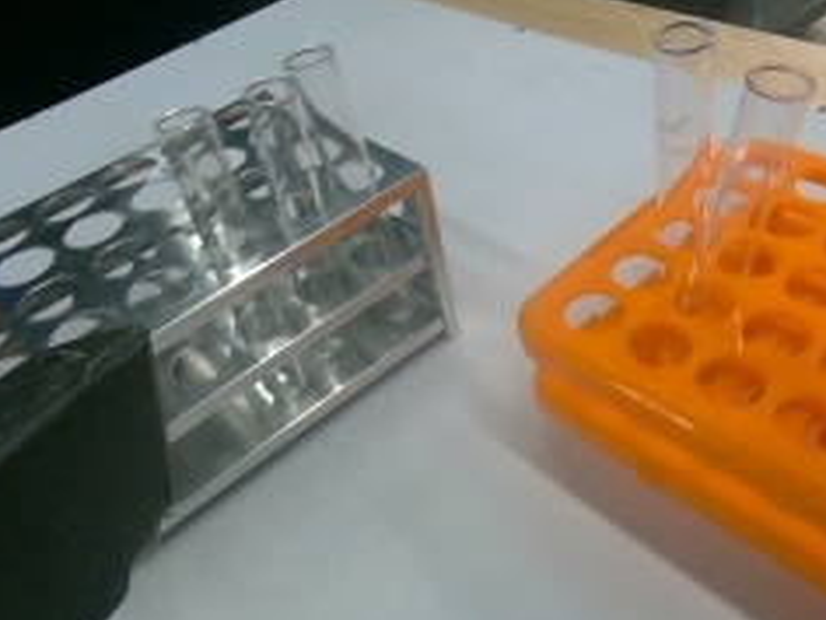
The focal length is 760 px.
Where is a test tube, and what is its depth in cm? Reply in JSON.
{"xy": [778, 89], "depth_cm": 16.6}
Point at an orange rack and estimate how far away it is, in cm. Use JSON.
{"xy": [757, 418], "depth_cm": 18.6}
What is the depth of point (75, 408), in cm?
6.9
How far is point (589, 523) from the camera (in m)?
0.23
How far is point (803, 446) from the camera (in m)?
0.18
